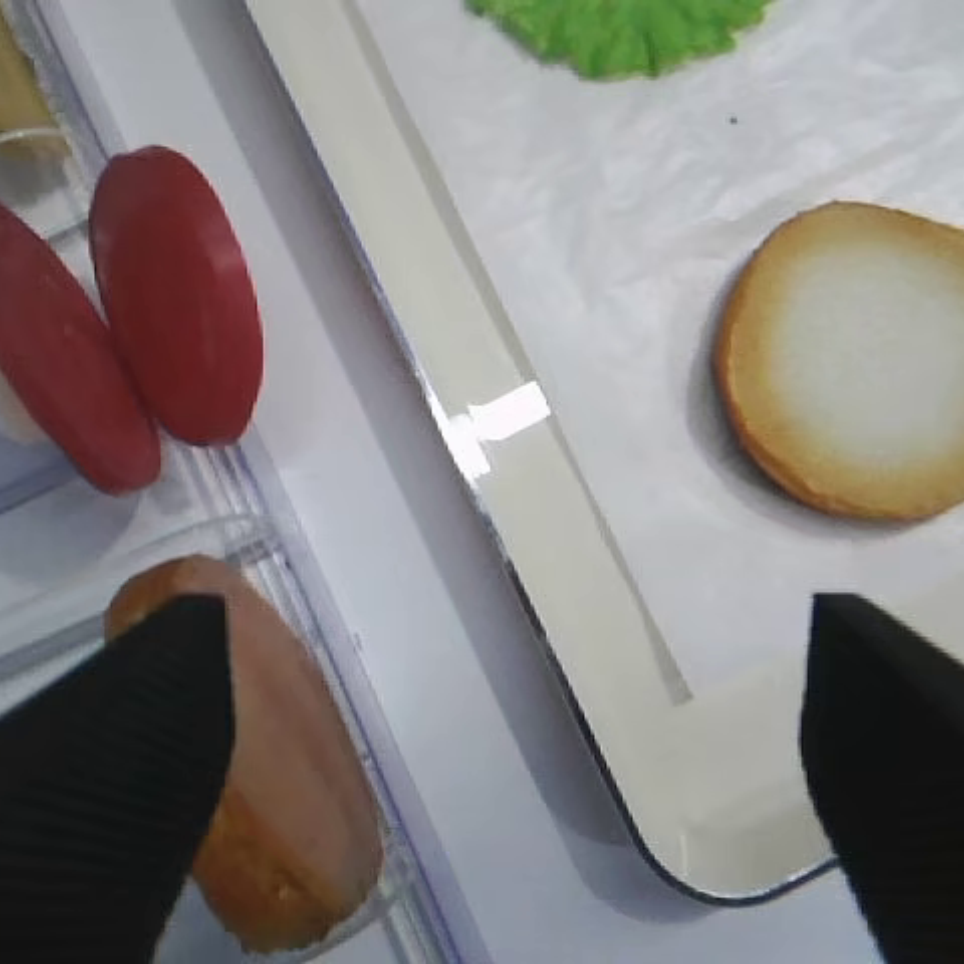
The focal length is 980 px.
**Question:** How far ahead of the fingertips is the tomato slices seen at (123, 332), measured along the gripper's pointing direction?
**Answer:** ~17.5 centimeters.

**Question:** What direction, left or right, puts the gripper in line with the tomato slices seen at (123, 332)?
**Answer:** Left.

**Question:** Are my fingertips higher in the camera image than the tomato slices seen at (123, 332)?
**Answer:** No.

